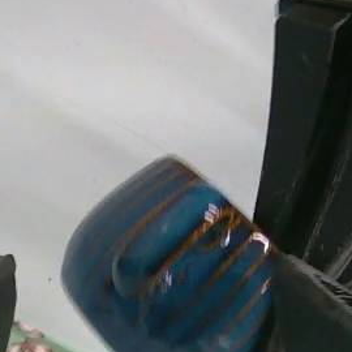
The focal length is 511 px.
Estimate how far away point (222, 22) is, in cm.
59.8
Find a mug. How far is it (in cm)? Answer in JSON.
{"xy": [172, 293], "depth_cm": 14.8}
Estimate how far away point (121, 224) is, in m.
0.15
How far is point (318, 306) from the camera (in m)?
0.11
